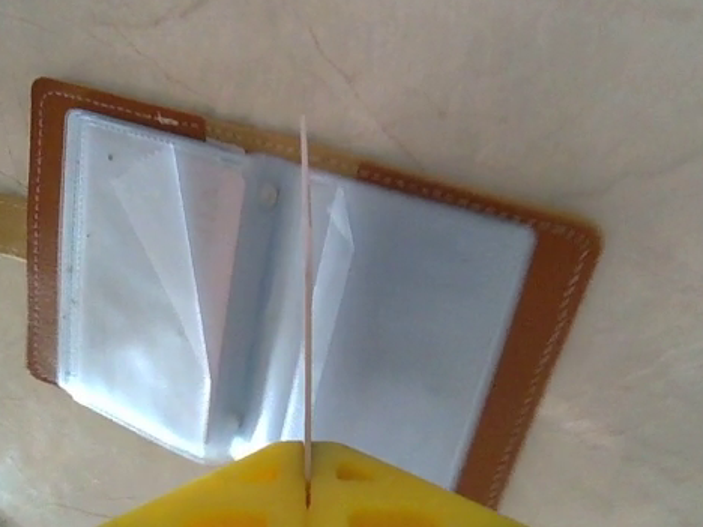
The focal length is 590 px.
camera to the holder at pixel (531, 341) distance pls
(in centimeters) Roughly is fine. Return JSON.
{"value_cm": 15}
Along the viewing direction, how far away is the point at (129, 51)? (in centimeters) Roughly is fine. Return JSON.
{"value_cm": 16}
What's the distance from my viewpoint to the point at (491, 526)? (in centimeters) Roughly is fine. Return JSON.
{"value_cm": 7}
